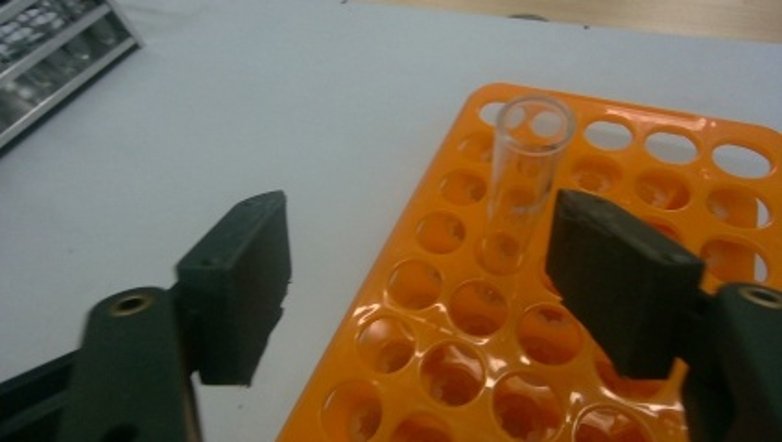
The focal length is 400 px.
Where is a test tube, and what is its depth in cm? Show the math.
Position in the image: (535, 122)
Opposite edges: (492, 173), (547, 194)
Apparent span = sqrt((547 - 492)**2 + (194 - 173)**2) = 59 px
Physical span ~ 1.3 cm
Depth = focal length * physical span / apparent span = 400 * 1.3 / 59 = 8.8 cm
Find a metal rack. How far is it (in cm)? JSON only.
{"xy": [63, 35], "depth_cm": 31.3}
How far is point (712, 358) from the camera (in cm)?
6.1
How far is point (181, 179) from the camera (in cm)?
25.9
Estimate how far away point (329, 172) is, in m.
0.24
